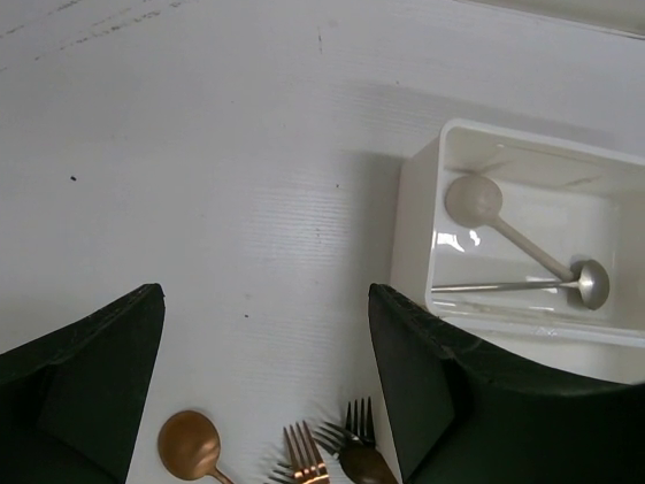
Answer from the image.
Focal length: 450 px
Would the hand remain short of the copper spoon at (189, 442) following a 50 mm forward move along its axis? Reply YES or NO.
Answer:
NO
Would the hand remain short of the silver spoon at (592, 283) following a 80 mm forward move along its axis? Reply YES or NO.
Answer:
YES
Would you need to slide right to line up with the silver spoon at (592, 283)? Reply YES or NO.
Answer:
YES
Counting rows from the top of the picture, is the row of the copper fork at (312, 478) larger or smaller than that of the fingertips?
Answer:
larger
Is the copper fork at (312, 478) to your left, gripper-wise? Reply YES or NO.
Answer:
NO
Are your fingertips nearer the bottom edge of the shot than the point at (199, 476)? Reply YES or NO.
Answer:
NO
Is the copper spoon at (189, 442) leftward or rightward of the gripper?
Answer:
left
